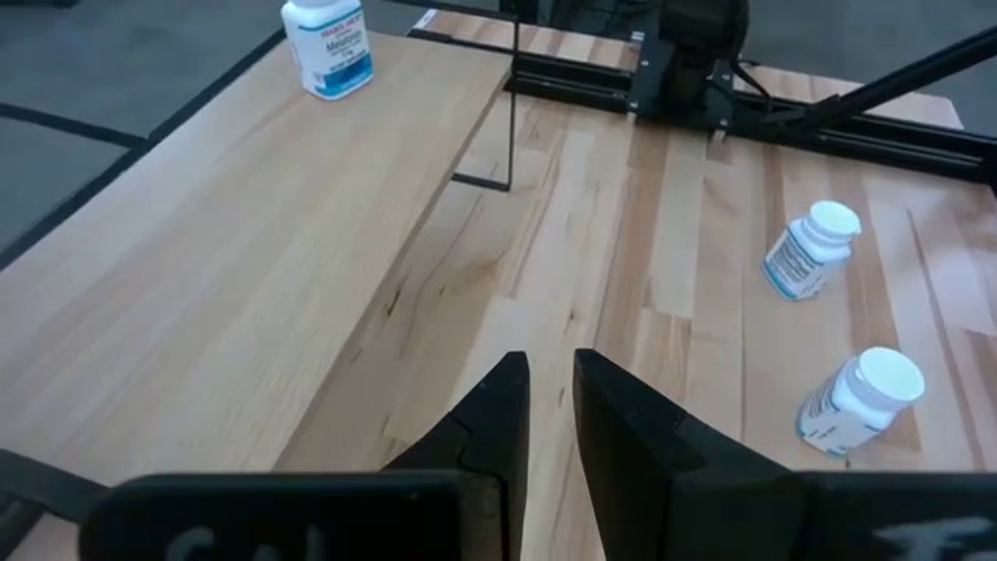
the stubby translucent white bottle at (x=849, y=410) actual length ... 0.090 metres
